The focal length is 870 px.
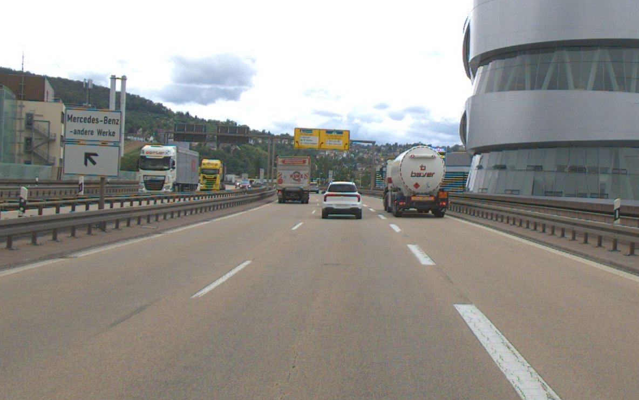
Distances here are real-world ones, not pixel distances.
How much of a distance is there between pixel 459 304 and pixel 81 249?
1084 centimetres

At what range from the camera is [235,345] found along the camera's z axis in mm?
8587

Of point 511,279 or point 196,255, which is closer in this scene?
point 511,279

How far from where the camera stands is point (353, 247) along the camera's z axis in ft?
71.7

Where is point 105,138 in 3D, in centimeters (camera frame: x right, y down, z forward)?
(-609, -170, 2543)

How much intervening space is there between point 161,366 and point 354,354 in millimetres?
1728

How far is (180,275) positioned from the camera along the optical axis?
48.5 feet

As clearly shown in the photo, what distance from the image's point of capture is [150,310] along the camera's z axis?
1069 cm

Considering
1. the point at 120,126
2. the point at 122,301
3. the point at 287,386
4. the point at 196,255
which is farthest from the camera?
the point at 120,126

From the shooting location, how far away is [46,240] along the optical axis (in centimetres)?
2077

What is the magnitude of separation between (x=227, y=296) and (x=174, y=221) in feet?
66.4

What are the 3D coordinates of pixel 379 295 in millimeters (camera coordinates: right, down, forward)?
(849, 1290, 12398)

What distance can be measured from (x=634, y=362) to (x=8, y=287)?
29.3 ft

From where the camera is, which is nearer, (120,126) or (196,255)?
(196,255)

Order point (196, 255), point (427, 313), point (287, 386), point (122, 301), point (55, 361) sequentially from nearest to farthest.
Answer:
point (287, 386) → point (55, 361) → point (427, 313) → point (122, 301) → point (196, 255)

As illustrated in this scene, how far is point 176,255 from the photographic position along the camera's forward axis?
62.2 ft

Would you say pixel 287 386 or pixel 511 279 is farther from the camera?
pixel 511 279

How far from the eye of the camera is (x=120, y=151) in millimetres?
25448

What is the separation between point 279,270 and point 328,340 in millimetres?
7025

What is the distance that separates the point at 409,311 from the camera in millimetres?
10814

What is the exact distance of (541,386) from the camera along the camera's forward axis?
22.2 feet

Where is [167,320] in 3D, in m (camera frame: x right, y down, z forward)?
(-1.71, 1.30, 10.03)

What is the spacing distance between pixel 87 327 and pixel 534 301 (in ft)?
19.3
